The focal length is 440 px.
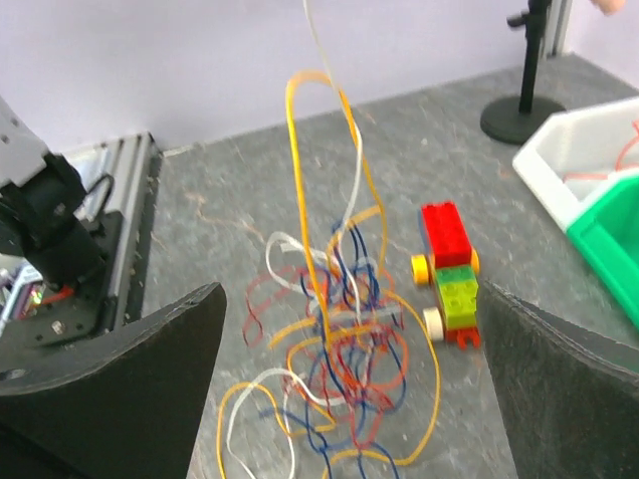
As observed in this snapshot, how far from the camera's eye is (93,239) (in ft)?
1.667

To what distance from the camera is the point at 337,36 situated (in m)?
0.696

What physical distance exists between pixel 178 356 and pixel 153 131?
2.350 ft

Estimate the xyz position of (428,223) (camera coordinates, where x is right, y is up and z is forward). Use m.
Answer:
(0.099, 0.014, 0.386)

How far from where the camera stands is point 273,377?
0.382 m

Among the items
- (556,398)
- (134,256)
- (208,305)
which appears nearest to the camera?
(556,398)

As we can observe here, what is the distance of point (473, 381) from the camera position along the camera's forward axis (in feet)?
1.122

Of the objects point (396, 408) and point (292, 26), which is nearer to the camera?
point (396, 408)

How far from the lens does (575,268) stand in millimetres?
398

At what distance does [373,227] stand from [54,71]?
53.9 cm

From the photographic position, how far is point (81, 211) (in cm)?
61.3

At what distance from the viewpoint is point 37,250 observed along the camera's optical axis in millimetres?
447

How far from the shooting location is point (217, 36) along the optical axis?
2.198 feet

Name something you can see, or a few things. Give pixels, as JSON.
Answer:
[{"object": "cables", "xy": [351, 345]}]

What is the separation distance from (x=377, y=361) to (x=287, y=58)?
0.531 m

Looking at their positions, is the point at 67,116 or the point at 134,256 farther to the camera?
the point at 67,116

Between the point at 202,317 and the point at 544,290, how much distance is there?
35.6cm

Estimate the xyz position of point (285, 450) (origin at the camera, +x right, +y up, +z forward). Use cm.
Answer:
(-2.5, -16.2, 33.4)
